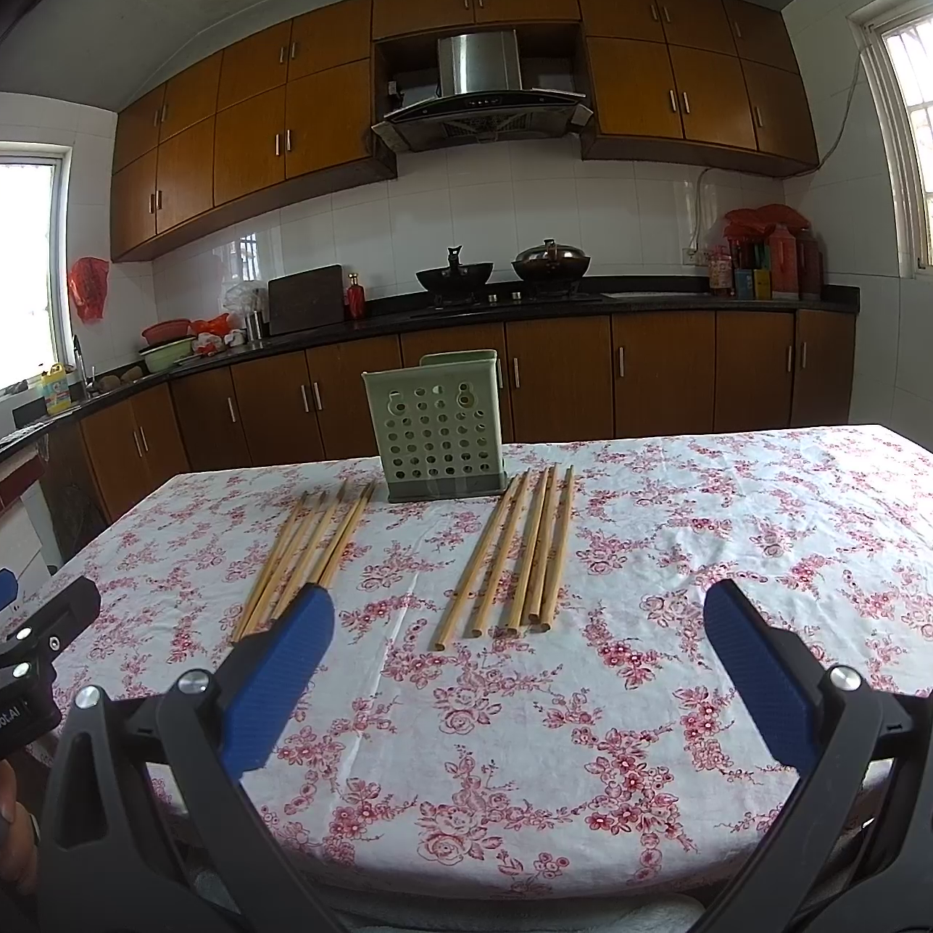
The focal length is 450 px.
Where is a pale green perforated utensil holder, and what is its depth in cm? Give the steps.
Location: (436, 411)
Endpoints: (375, 432), (499, 420)
Size in pixels = sqrt((499 - 375)^2 + (432 - 420)^2) = 125 px
Physical size ≈ 12.6 cm
Depth = focal length * physical size / size in pixels = 450 * 12.6 / 125 = 45.4 cm
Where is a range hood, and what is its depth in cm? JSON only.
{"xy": [484, 103], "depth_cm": 127.3}
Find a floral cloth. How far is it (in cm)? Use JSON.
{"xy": [593, 754], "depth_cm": 18.5}
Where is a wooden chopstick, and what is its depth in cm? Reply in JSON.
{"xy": [504, 499], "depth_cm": 43.9}
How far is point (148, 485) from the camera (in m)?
1.360
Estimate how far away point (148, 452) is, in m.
1.362
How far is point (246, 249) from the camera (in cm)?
182.2
